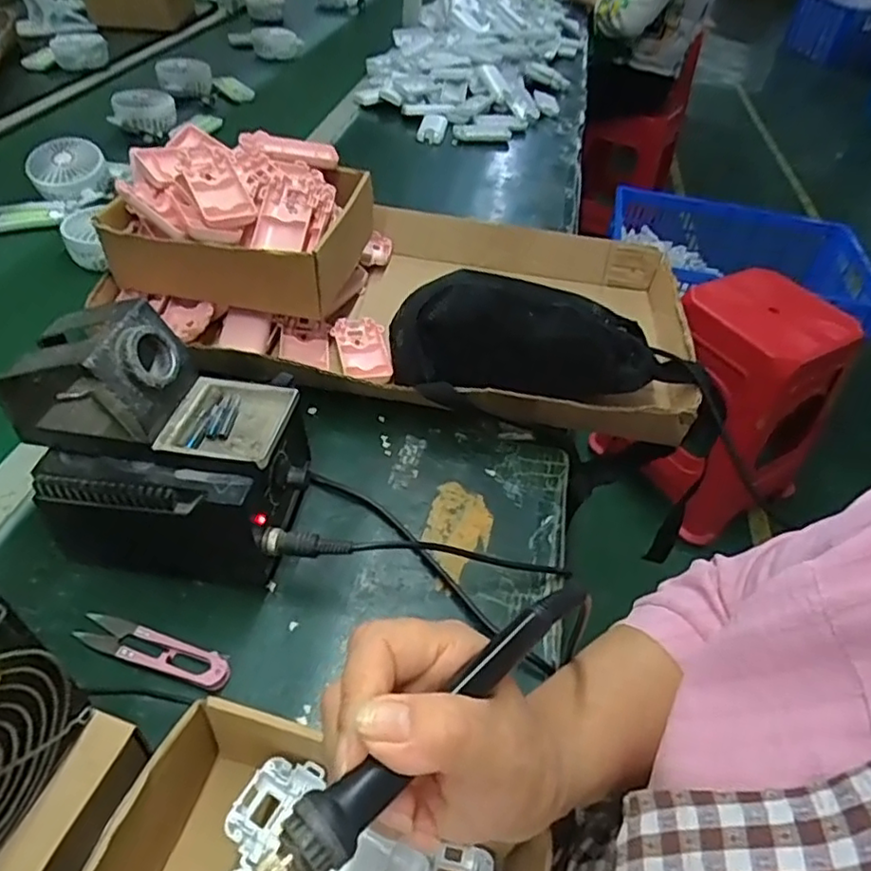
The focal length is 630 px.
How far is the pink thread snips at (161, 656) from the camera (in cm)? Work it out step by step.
Edges: (75, 631), (226, 684)
Actual size ~ 10.0 cm
Size in pixels = sqrt((226 - 75)**2 + (684 - 631)**2) = 160 px
Depth = focal length * actual size / size in pixels = 630 * 10.0 / 160 = 39.4 cm
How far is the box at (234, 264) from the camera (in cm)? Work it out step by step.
Edges: (107, 263), (373, 226)
Actual size ~ 26.8 cm
Size in pixels = sqrt((373 - 107)**2 + (263 - 226)**2) = 269 px
Depth = focal length * actual size / size in pixels = 630 * 26.8 / 269 = 62.8 cm
